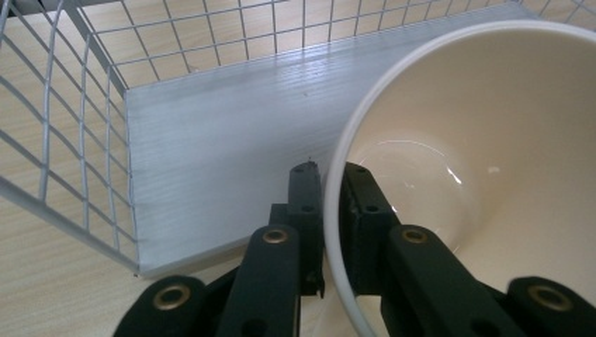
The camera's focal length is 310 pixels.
- Judging by depth only, is pixel (197, 110) nearer to the viewer than pixel (177, 68)?
- yes
- Figure out the depth difference between pixel (392, 25) and the closer pixel (169, 132)
Give it in centimetres.
- 8.6 cm
- Which is closer: pixel (537, 25), pixel (253, 91)?
- pixel (537, 25)
- Measure pixel (537, 25) to pixel (392, 25), straight line. Give it in centimetres.
- 24.1 cm
